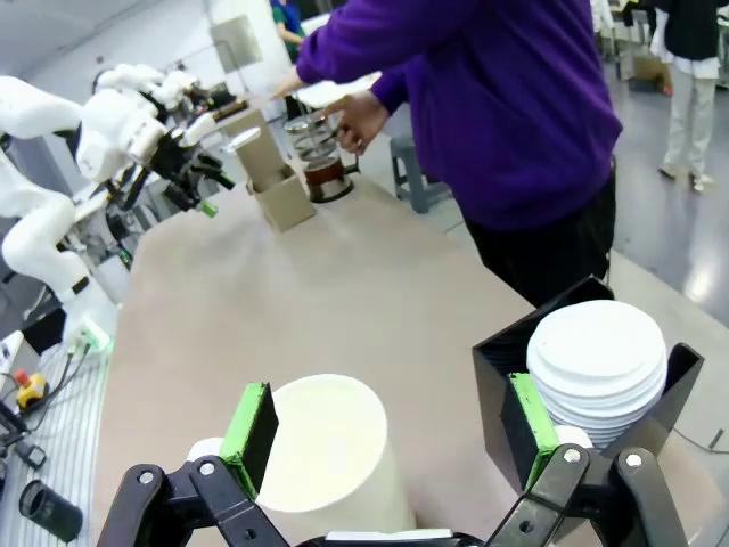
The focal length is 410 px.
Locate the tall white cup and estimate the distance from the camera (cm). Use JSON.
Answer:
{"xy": [332, 446], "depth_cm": 24.3}

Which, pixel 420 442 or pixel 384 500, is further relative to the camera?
pixel 420 442

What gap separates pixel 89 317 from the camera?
2.917 feet

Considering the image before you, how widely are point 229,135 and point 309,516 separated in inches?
28.38

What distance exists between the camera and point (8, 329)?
2426 mm

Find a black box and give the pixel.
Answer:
(501, 389)

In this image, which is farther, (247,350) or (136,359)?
(136,359)

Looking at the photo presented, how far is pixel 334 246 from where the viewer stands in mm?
695

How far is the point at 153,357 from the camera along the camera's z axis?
1.974ft

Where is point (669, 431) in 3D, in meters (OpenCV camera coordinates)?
(0.223, 0.108, 0.233)

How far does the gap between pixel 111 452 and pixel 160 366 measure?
16.0 centimetres

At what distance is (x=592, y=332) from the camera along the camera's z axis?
0.736ft

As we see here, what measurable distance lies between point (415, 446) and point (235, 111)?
2291 millimetres

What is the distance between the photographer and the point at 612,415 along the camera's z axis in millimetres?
193

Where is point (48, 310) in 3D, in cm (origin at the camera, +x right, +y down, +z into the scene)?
(-181.0, 15.2, 189.7)

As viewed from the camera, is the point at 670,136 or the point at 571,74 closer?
the point at 571,74

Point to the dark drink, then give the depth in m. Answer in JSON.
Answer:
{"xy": [327, 173], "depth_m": 0.816}

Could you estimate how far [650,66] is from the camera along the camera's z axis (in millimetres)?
3206

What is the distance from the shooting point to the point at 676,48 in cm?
149.9

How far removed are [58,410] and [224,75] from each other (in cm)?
609.0
